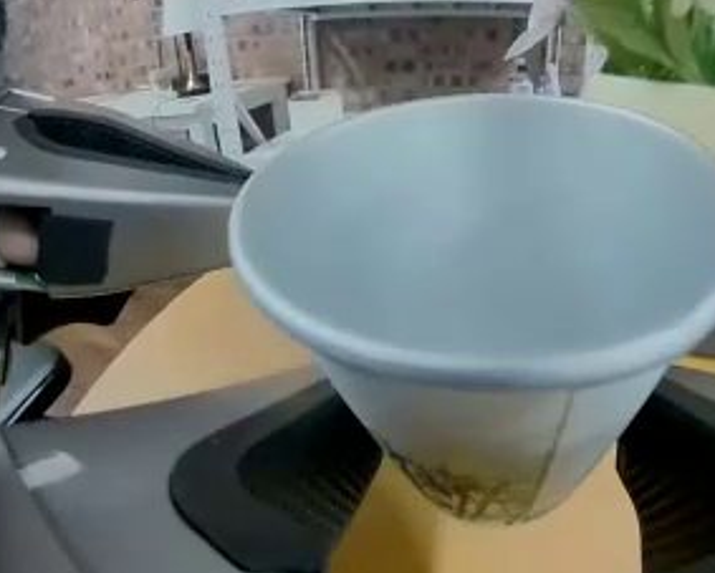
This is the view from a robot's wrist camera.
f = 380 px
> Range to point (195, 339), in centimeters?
25.9cm
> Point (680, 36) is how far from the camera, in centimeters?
10.2cm
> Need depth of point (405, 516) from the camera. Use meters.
0.148m
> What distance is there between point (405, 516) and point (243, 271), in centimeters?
12.4cm
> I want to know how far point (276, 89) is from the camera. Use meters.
1.398m
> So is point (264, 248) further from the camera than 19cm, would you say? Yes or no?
no
